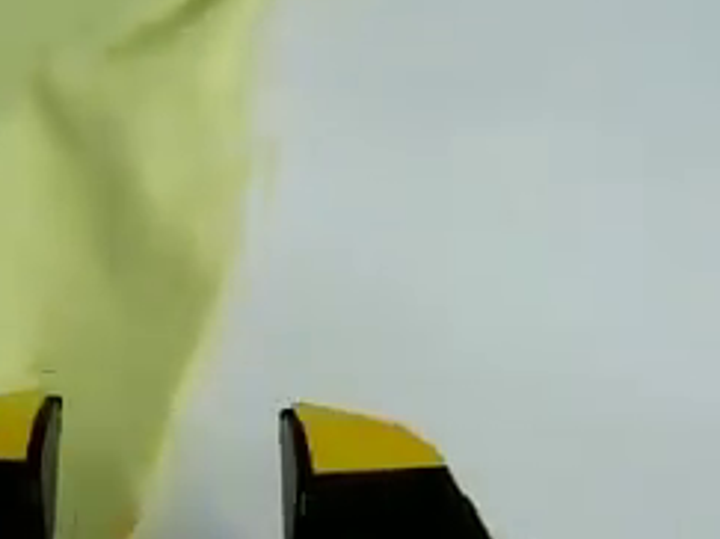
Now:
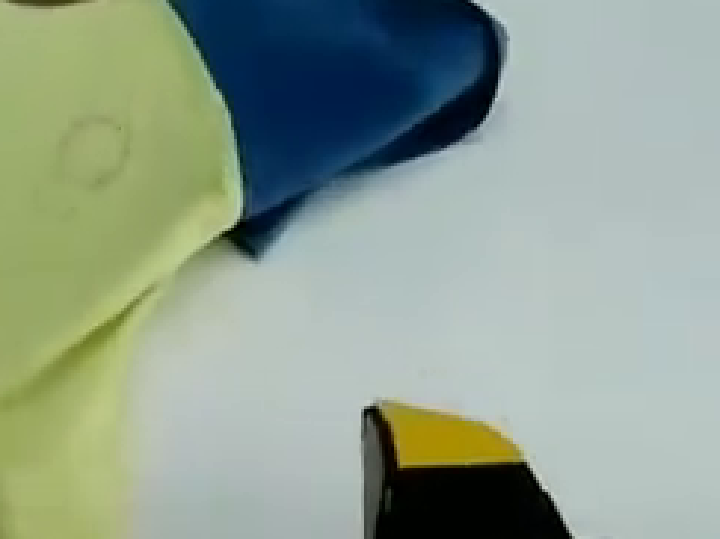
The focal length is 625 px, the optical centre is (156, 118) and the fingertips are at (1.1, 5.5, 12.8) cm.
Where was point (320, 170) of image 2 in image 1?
out of view
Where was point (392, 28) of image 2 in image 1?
out of view
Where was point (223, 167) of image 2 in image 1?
out of view
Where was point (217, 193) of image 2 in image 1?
out of view
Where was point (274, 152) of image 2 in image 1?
out of view
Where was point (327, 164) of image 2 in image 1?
out of view
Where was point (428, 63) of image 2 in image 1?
out of view
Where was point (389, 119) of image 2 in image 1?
out of view
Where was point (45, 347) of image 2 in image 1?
[160, 1]
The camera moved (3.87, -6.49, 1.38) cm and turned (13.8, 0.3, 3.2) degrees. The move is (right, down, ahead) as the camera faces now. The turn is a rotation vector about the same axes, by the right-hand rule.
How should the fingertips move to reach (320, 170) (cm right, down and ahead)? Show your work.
Same point in image 1: out of view, so can't triangulate
Estimated depth ≈ 20.4 cm
Right of the camera = (x - centre x) * depth / focal length = (320 - 156) * 20.4 / 625 = 5.4 cm
Down from the camera = (y - centre y) * depth / focal length = (170 - 118) * 20.4 / 625 = 1.7 cm
Offset = (right, down, depth) - fingertips = (5.4, 1.7, 20.4) - (1.1, 5.5, 12.8) = (4.3, -3.8, 7.6) cm
Between the fingers? no
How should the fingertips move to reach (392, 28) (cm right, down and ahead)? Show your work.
Same point in image 1: out of view, so can't triangulate
Estimated depth ≈ 22.4 cm
Right of the camera ≈ 8.9 cm
Down from the camera ≈ -3.4 cm
Offset = (right, down, depth) - fingertips = (8.9, -3.4, 22.4) - (1.1, 5.5, 12.8) = (7.8, -8.9, 9.6) cm
Between the fingers? no
